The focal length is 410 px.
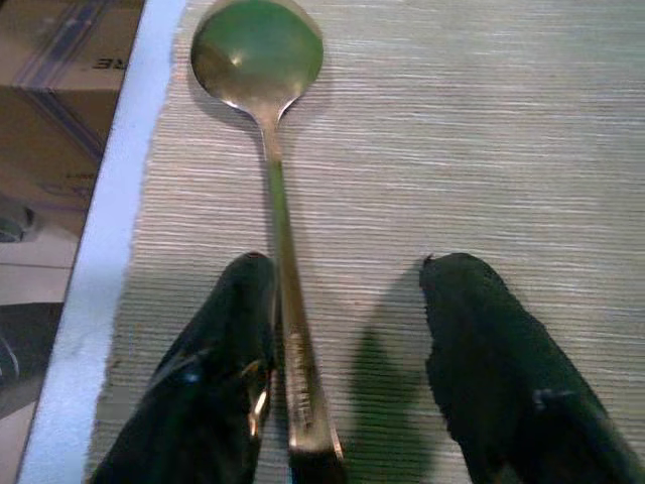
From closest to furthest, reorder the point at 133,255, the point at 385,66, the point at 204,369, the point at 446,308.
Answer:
1. the point at 204,369
2. the point at 446,308
3. the point at 133,255
4. the point at 385,66

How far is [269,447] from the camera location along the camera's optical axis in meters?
0.095

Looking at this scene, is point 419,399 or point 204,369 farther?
point 419,399

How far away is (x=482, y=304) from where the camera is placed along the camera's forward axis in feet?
0.248

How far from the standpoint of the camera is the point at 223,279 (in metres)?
0.091

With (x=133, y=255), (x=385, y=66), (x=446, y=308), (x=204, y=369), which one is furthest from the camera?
(x=385, y=66)

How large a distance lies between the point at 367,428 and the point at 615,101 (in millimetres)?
120

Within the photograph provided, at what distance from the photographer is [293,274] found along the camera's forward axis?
10.4 cm

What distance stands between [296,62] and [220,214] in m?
0.057

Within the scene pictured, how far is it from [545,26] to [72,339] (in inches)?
6.68

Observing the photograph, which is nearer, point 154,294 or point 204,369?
point 204,369

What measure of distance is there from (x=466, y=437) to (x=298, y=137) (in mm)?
86

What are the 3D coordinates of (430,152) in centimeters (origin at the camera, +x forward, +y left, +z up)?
(11.9, -3.1, 2.5)

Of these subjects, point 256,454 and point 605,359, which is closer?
point 256,454

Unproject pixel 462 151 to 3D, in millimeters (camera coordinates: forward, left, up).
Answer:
(119, -40, 25)

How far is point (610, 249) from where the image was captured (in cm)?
10.6

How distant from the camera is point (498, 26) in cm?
13.5

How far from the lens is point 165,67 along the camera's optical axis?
13.4 centimetres

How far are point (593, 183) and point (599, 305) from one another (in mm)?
35

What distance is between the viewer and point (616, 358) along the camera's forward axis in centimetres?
9.6

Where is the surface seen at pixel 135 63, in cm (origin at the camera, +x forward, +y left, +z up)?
(13.8, 6.4, 6.0)

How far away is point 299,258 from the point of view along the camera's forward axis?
0.106 m
